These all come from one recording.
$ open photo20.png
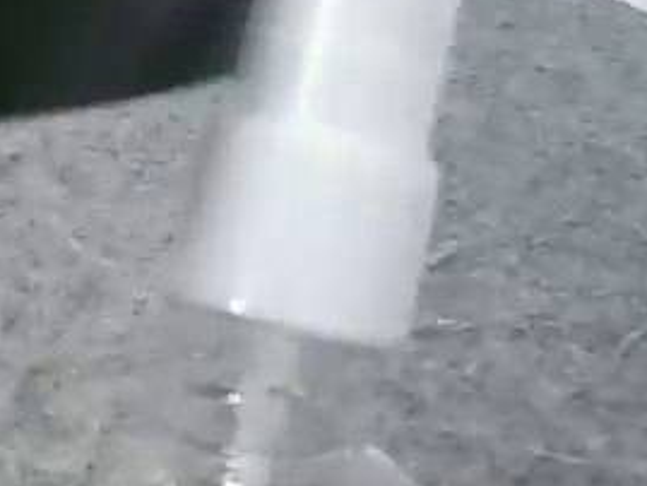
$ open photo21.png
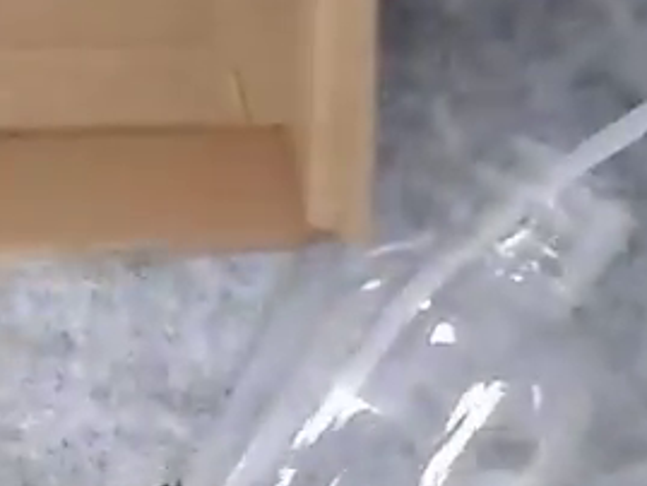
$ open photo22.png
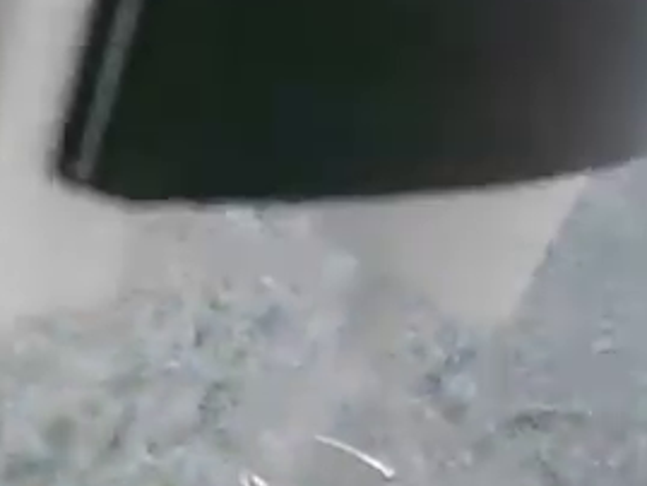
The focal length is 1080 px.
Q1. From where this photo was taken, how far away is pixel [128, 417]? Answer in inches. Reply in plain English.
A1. It's 11.4 inches away.

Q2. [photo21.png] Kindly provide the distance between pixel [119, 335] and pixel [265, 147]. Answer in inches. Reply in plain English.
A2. My estimate is 1.5 inches.

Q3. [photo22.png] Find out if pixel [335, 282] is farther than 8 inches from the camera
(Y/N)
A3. Y

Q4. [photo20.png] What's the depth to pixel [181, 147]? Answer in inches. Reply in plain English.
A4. Roughly 14.7 inches from the viewpoint.

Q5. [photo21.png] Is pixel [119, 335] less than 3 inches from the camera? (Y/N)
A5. N

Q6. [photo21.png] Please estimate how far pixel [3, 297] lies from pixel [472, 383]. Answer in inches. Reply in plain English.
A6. About 2.8 inches, straight-line.

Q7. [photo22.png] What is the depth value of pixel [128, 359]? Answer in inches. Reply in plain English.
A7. Looks like 11.9 inches.

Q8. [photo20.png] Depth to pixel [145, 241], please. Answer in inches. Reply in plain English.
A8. Close to 13.3 inches.

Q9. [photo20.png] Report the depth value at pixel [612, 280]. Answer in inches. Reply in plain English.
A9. It's about 14.9 inches away.

